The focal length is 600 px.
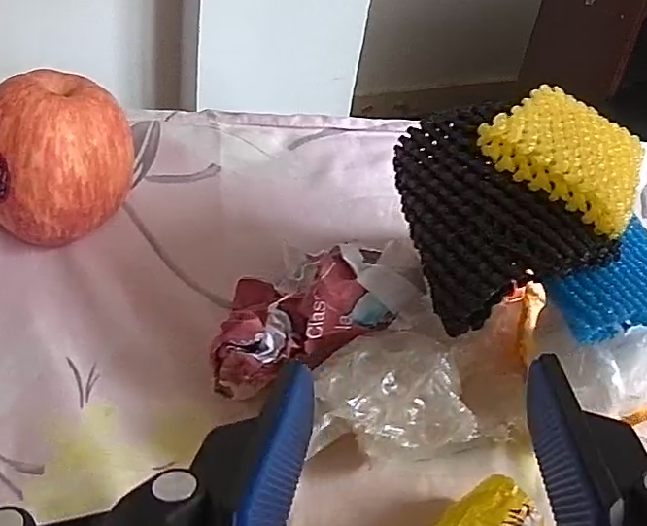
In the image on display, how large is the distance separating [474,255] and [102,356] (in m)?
0.152

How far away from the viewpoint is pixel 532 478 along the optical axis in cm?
21.2

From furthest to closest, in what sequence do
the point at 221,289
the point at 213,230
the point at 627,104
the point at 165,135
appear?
1. the point at 627,104
2. the point at 165,135
3. the point at 213,230
4. the point at 221,289

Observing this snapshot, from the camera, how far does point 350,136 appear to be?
35.0 centimetres

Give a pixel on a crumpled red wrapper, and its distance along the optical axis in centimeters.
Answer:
[291, 327], 21.1 centimeters

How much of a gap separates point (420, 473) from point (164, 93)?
854 mm

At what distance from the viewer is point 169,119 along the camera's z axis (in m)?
0.333

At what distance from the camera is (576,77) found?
841 millimetres

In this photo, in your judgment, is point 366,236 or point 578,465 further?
point 366,236

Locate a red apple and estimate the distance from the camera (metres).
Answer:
(54, 156), 0.236 metres

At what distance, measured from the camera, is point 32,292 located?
0.818 ft

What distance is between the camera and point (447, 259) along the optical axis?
0.205 m

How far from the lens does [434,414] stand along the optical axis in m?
0.196

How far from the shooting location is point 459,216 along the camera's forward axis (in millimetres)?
209

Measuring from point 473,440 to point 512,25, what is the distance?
1.373 metres

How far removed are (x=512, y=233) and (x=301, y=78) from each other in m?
0.769

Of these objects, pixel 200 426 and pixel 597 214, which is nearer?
pixel 597 214

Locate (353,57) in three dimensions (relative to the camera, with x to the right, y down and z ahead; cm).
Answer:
(4.2, -32.7, 91.8)

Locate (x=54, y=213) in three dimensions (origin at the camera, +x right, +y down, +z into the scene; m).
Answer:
(-0.120, -0.020, 0.247)
